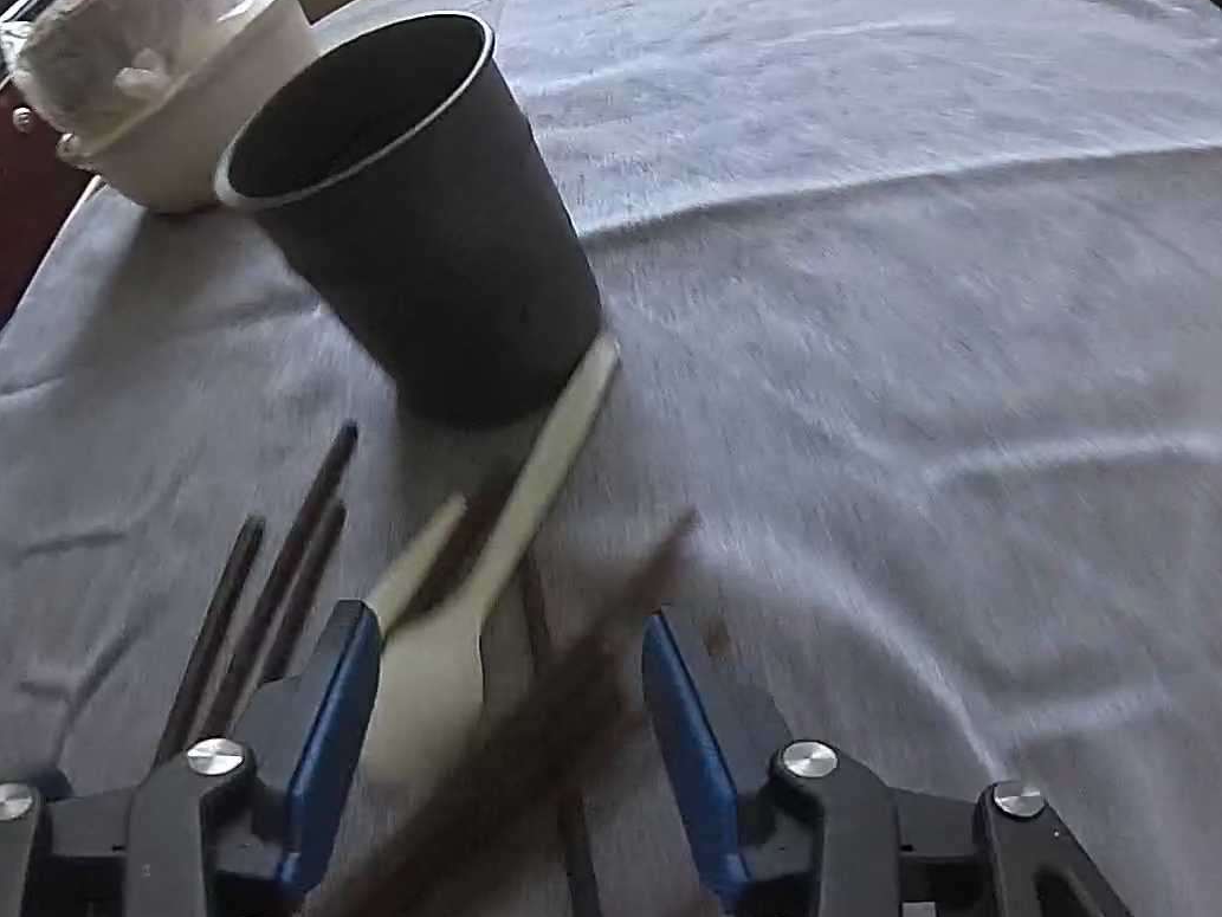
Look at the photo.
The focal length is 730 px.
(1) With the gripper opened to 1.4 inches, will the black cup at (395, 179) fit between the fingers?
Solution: no
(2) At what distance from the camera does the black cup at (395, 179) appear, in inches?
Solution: 6.0 inches from the camera.
